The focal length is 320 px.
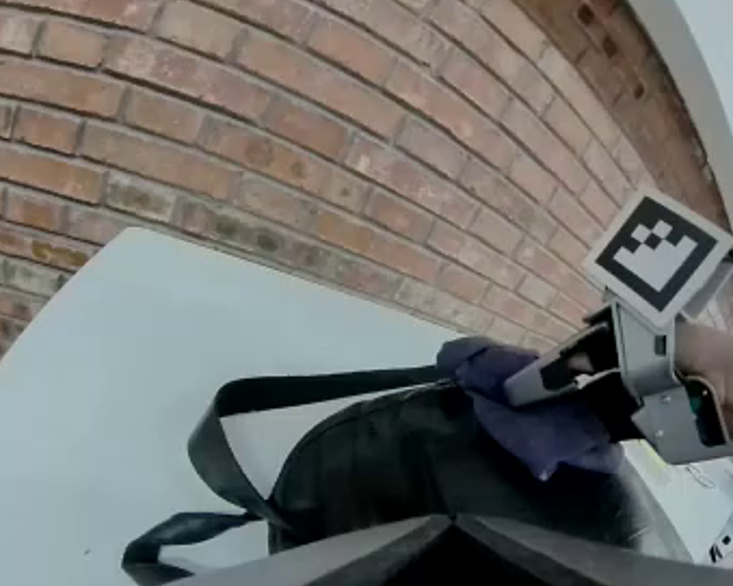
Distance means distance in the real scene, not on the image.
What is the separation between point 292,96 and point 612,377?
1.612 ft

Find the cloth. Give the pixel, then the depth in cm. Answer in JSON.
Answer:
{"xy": [539, 420], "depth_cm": 20.9}

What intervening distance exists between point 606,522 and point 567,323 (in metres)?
0.69

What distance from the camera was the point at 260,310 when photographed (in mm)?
423

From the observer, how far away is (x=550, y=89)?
471 millimetres

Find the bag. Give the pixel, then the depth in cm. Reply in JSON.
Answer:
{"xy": [375, 463], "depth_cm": 22.2}

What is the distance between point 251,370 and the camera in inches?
12.70

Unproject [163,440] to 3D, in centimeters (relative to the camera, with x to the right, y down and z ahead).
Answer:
(-15.5, 9.9, 21.7)

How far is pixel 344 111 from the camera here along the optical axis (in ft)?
1.50

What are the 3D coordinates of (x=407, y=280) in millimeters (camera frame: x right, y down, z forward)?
(73, -24, 597)

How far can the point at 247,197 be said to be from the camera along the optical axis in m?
0.49

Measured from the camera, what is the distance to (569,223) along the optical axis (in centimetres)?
59.9

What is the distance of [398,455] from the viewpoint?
0.23m

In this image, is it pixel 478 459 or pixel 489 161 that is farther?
pixel 489 161

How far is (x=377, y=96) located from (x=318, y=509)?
1.628 feet

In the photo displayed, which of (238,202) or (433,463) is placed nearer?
(433,463)

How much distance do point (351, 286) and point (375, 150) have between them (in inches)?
8.82

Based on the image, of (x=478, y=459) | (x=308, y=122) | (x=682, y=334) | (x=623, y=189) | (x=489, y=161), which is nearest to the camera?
(x=682, y=334)

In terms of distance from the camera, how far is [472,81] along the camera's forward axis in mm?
456
